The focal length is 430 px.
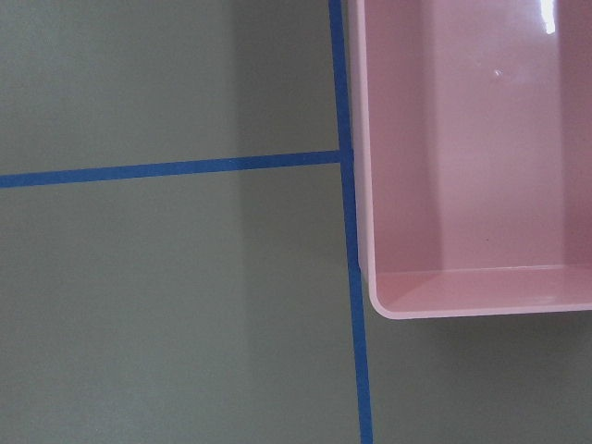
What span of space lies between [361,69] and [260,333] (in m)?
0.214

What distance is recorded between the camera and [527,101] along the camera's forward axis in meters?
0.341

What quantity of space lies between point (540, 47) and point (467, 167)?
11.1 cm

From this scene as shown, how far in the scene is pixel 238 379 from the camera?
349mm

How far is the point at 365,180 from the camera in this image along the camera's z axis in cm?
24.5

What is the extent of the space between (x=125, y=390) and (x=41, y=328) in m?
0.085

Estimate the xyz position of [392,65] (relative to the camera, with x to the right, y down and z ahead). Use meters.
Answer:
(0.076, -0.126, 0.340)

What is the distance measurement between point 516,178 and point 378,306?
183 millimetres

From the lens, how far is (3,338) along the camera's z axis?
0.348 metres

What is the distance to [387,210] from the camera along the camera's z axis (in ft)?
1.126

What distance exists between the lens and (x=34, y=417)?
350 mm

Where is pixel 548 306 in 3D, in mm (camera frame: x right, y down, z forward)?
(143, 47, 244)

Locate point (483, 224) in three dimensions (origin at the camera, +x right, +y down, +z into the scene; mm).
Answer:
(149, 0, 344)

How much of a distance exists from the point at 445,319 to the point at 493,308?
0.341ft

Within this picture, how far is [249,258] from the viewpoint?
1.135 ft

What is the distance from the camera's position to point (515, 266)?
0.345 meters

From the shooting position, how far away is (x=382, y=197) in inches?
13.50

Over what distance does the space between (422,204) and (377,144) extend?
60mm
